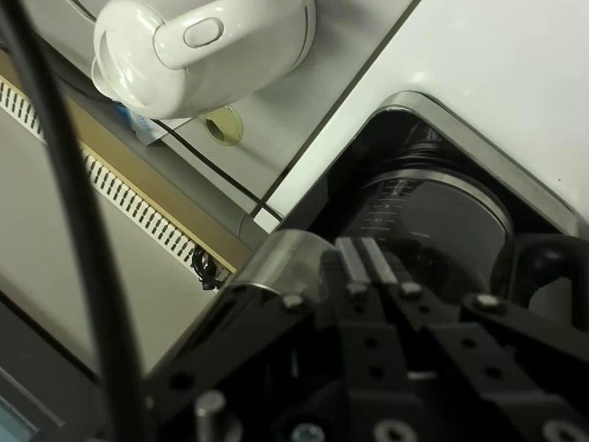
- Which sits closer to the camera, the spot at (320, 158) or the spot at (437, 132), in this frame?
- The spot at (437, 132)
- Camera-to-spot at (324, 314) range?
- 4.9 inches
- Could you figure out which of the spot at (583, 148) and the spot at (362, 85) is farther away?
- The spot at (362, 85)
